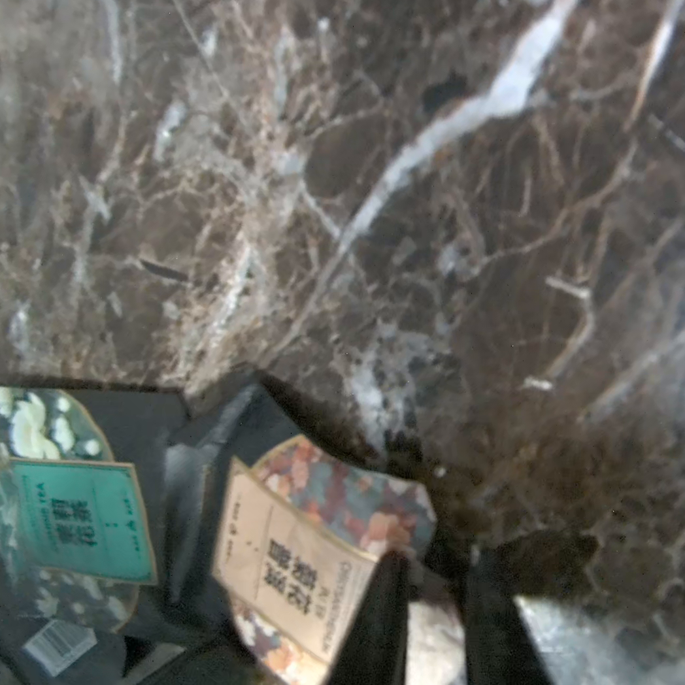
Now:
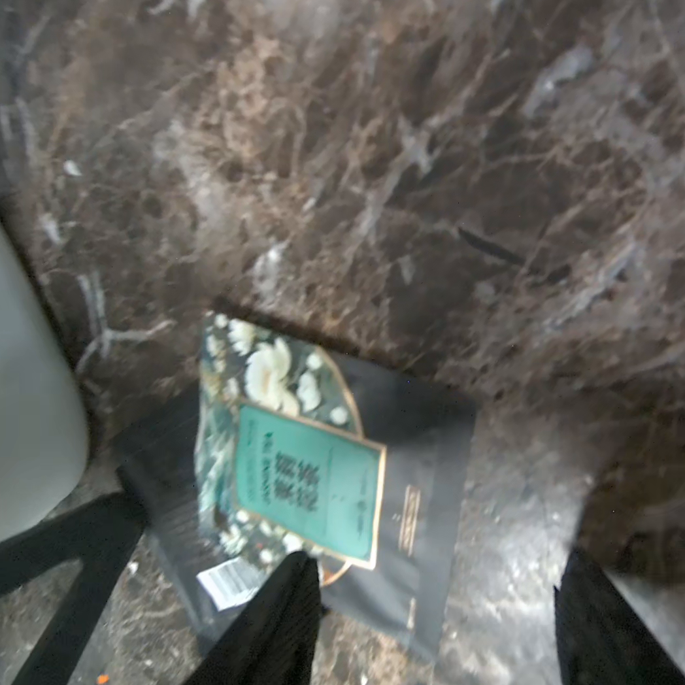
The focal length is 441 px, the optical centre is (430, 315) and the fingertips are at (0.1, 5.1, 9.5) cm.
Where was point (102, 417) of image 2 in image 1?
out of view
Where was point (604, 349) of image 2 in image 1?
[255, 336]
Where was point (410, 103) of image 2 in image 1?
[84, 164]
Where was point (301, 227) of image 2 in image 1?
[36, 285]
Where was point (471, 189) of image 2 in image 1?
[140, 226]
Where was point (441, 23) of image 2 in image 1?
[87, 97]
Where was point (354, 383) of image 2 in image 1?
[97, 414]
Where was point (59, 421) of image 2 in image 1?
out of view
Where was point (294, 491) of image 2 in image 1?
[74, 531]
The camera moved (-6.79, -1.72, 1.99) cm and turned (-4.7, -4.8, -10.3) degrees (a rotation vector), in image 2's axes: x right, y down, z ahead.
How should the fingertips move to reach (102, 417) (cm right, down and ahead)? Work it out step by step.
Same point in image 1: out of view, so can't triangulate
Estimated depth ≈ 18.9 cm
Right of the camera ≈ -14.1 cm
Down from the camera ≈ 4.1 cm
From the fingertips = (right, down, depth) - fingertips = (-14.1, 4.1, 18.9) - (0.1, 5.1, 9.5) = (-14.2, -1.0, 9.4) cm
If I closed now, would that point be between the fingertips? no
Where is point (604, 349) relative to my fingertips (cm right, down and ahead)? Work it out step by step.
Same point in image 1: (255, 336)
Lens distortion: small
Corrected for the turn = (255, 336) rotated by (4.7, 4.8, 10.3) degrees = (298, 272)
Disparity in x = 298 - 604 = -306 px
Pixels from centre = 298 - 430 = -132 px
Depth = (focal length × move right - pixels from centre × move ahead) / disparity = (441 × (-6.79) - (-132) × 1.99) / (-306) = (-2994.39 - (-262.68)) / (-306) = -2731.71 / (-306) = 8.9 cm
Right of the camera = (x - centre x) × depth / focal length = (604 - 430) × 8.9 / 441 = 3.5 cm
Down from the camera = (y - centre y) × depth / focal length = (349 - 315) × 8.9 / 441 = 0.7 cm
From the fingertips = (right, down, depth) - fingertips = (3.5, 0.7, 8.9) - (0.1, 5.1, 9.5) = (3.4, -4.4, -0.6) cm
If I closed now, would that point be between the fingertips? no
